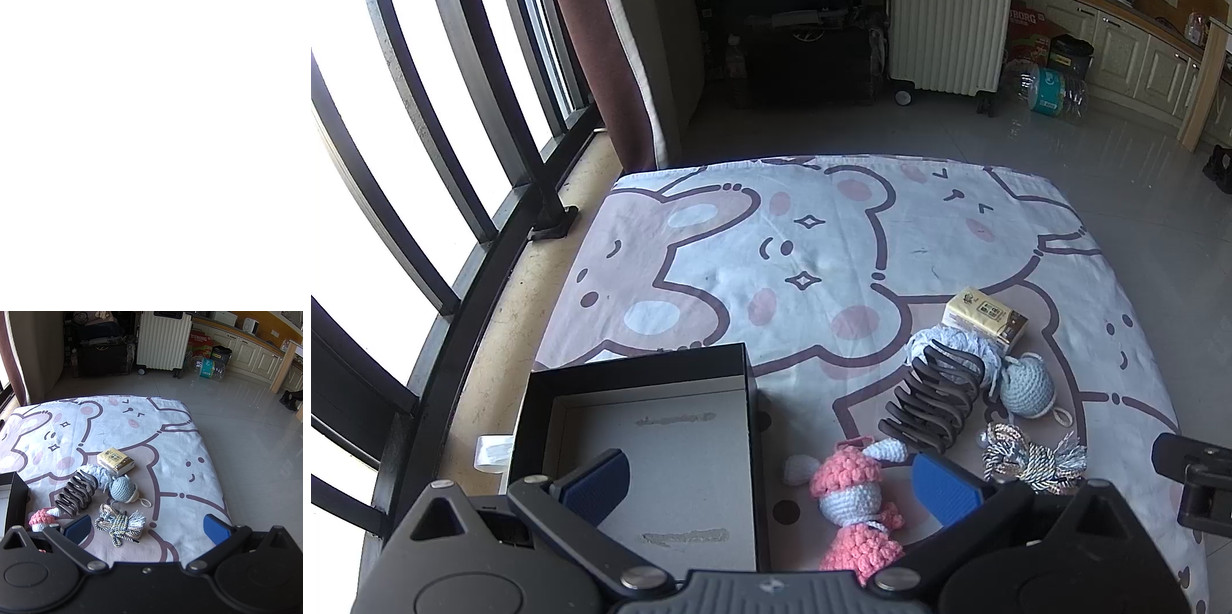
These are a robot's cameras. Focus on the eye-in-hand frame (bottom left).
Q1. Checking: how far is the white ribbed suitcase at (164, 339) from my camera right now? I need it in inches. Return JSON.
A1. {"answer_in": 37.6}

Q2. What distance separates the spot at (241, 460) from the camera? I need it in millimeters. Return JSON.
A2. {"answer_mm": 743}

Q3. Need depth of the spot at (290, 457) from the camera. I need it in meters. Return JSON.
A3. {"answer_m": 0.835}

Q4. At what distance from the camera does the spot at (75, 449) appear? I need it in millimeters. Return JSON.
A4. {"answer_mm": 427}

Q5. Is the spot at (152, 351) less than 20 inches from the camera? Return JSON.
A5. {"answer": false}

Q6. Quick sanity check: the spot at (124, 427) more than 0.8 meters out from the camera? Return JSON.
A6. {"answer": false}

